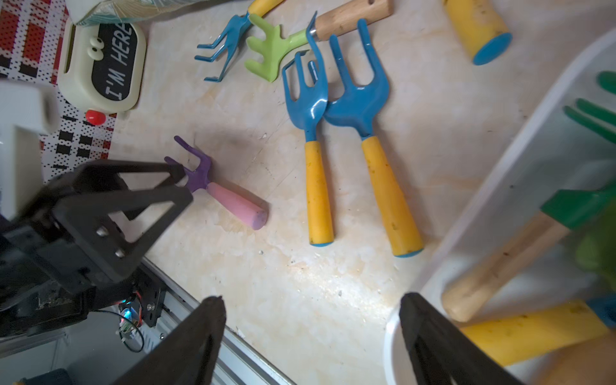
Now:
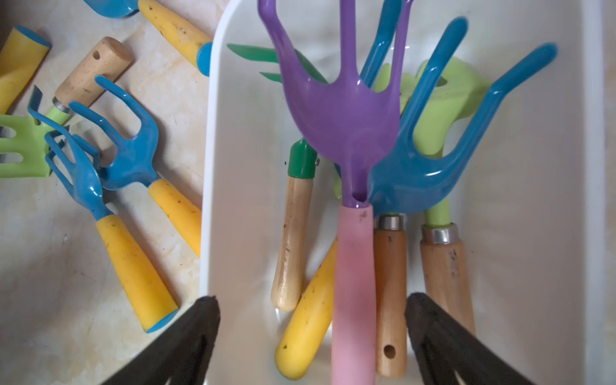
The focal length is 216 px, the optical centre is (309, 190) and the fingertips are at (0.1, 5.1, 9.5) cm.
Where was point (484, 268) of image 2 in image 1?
out of view
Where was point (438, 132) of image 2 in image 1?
out of view
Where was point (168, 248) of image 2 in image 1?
[344, 190]
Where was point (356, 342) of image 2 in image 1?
out of view
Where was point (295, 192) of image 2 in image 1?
[547, 234]
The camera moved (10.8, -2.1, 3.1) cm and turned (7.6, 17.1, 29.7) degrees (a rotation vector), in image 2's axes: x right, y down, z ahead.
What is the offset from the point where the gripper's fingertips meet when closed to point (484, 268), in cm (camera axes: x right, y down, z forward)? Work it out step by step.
Match in image 1: out of view, so can't triangulate
Depth: about 13.9 cm
Right of the camera: about 11.3 cm
Down from the camera: about 4.7 cm
Offset = (right, down, depth) - fingertips = (11.3, 4.7, 13.9) - (0.1, 5.1, 9.5) = (11.2, -0.4, 4.4) cm
Would the fingertips close on that exact spot? no
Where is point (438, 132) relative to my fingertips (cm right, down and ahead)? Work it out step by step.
Match in image 1: out of view, so can't triangulate
Depth: about 13.9 cm
Right of the camera: about 8.3 cm
Down from the camera: about -3.4 cm
Offset = (right, down, depth) - fingertips = (8.3, -3.4, 13.9) - (0.1, 5.1, 9.5) = (8.2, -8.5, 4.4) cm
Would the fingertips close on that exact spot? no
